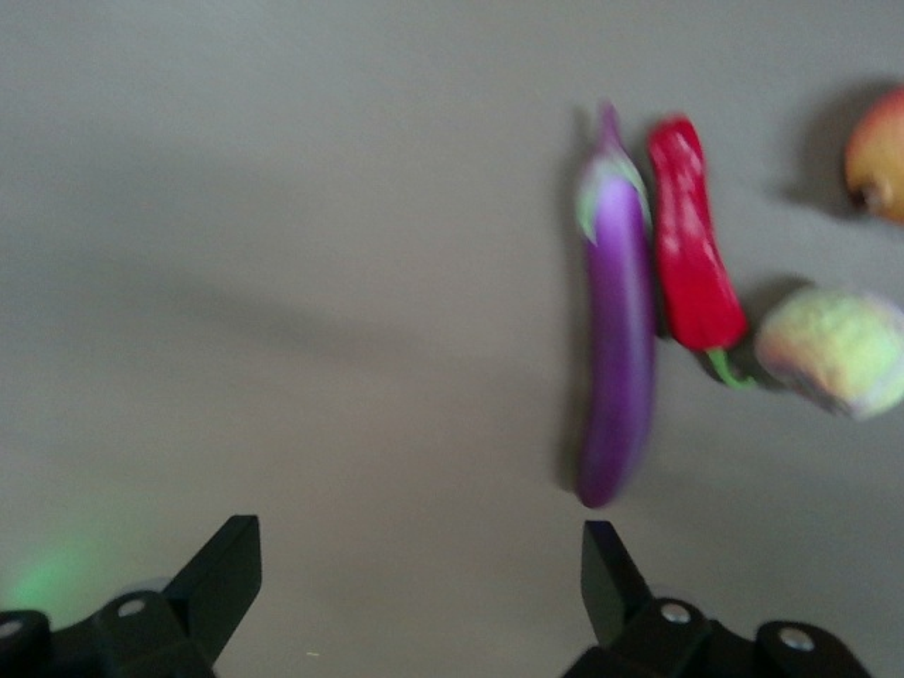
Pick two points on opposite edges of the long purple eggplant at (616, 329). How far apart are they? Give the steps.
Physical size ≈ 23.4 cm
Opposite edges: (616, 115), (616, 493)
Size in the image = 493 − 115 = 378 px
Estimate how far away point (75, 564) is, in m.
0.437
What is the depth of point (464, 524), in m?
0.403
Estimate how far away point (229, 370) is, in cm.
37.6
